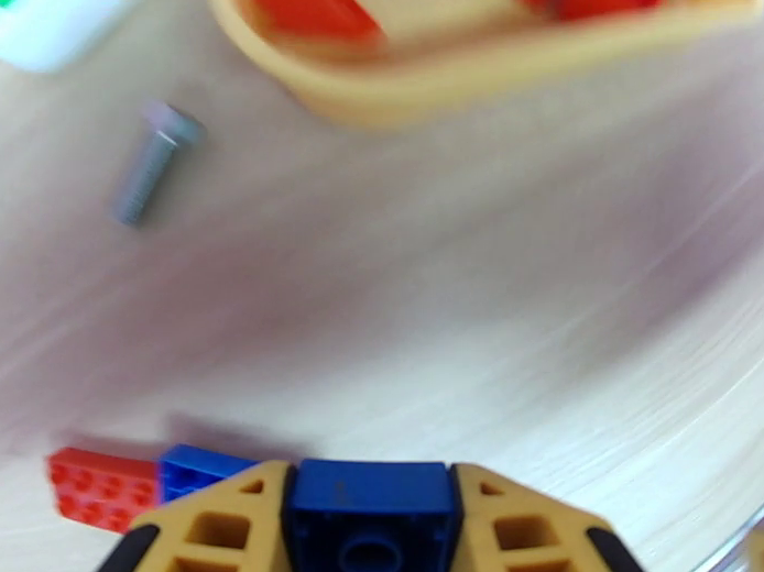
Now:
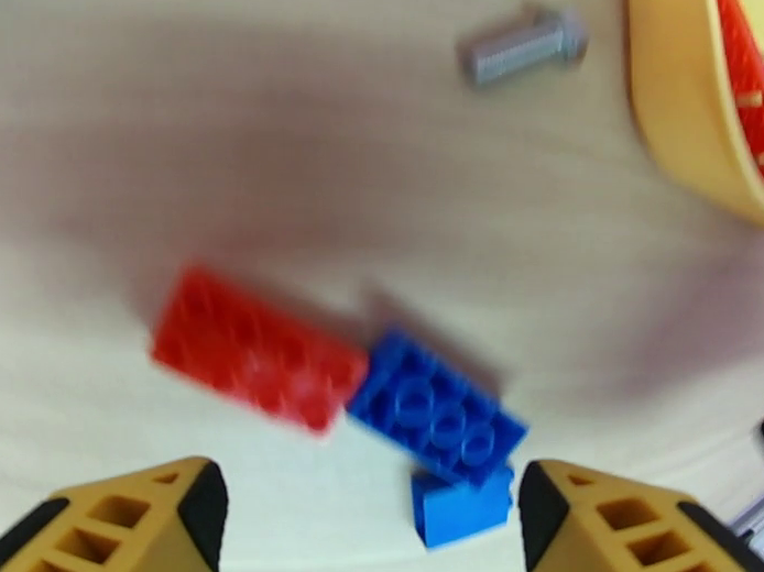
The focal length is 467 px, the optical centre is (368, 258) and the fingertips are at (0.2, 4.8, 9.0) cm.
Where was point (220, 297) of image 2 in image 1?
[60, 467]
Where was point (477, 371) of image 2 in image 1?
[265, 453]
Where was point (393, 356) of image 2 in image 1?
[159, 471]
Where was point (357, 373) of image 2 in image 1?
[154, 487]
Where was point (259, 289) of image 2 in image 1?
[99, 448]
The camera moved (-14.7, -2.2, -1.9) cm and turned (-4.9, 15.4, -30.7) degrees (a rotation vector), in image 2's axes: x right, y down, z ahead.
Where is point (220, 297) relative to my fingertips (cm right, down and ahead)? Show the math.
Match in image 1: (60, 467)
Lens distortion: too large to triangulate
Depth by eye ≈ 12.8 cm
Right of the camera = (x - centre x) × depth / focal length = (220 - 368) × 12.8 / 467 = -4.1 cm
Down from the camera = (y - centre y) × depth / focal length = (297 - 258) × 12.8 / 467 = 1.1 cm
From the fingertips = (right, down, depth) - fingertips = (-4.1, 1.1, 12.8) - (0.2, 4.8, 9.0) = (-4.3, -3.7, 3.8) cm
Is that point where the fingertips would close? no
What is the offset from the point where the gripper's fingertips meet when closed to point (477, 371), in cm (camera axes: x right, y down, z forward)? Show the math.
Match in image 1: (265, 453)
Lens distortion: small
Corrected for the turn = (265, 453) rotated by (4.9, -15.4, 30.7) degrees = (44, 309)
Disparity in x = 44 - 477 = -433 px
Pixels from centre = 44 - 368 = -324 px
Depth = (focal length × move right - pixels from centre × move ahead) / disparity = (467 × (-14.7) - (-324) × (-1.9)) / (-433) = (-6864.9 - 615.6) / (-433) = -7480.5 / (-433) = 17.3 cm
Right of the camera ≈ 4.2 cm
Down from the camera ≈ 4.4 cm
From the fingertips = (right, down, depth) - fingertips = (4.2, 4.4, 17.3) - (0.2, 4.8, 9.0) = (4.0, -0.4, 8.3) cm
Is that point where the fingertips would close? no
